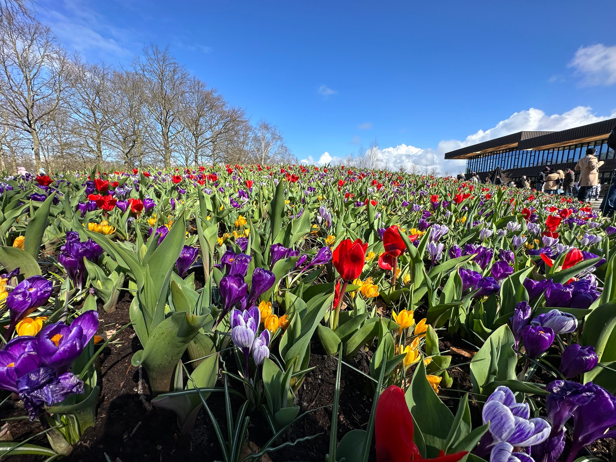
**Question:** Okay, the purple crocus located at (x=512, y=421) versus the red tulip located at (x=350, y=259): which one's closer to the camera? Answer in JSON.
**Answer:** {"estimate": "purple crocus"}

**Question:** is the red tulip located at (x=350, y=259) over 30 mm wide
Answer in JSON.
**Answer:** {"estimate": true}

**Question:** Give the depth of the flower stem located at (x=339, y=305) relative to the camera. Answer in millimeters. Answer in JSON.
**Answer:** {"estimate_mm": 501}

